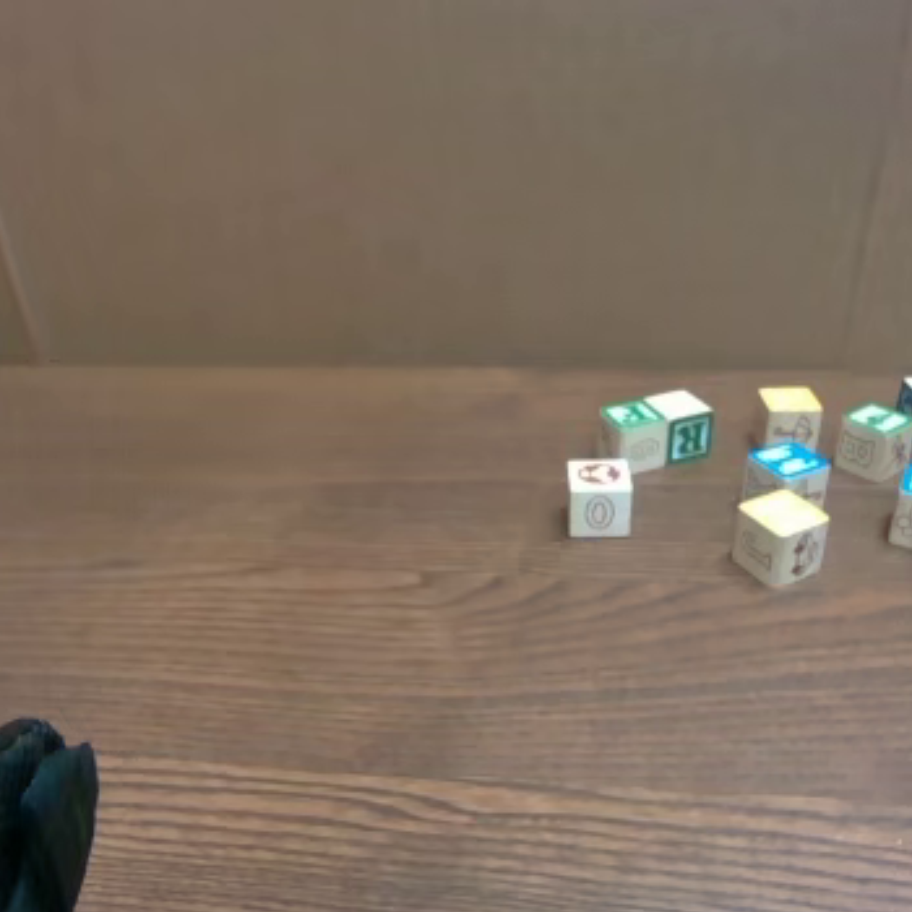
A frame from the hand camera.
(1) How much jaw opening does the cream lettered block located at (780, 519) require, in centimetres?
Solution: Approximately 3.9 cm.
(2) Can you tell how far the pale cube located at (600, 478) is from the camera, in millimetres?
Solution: Approximately 423 mm.
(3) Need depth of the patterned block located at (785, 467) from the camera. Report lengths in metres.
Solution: Approximately 0.424 m.
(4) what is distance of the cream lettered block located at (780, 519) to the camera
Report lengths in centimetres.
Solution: Approximately 38.2 cm.
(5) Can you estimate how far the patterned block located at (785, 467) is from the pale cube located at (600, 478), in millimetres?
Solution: Approximately 93 mm.
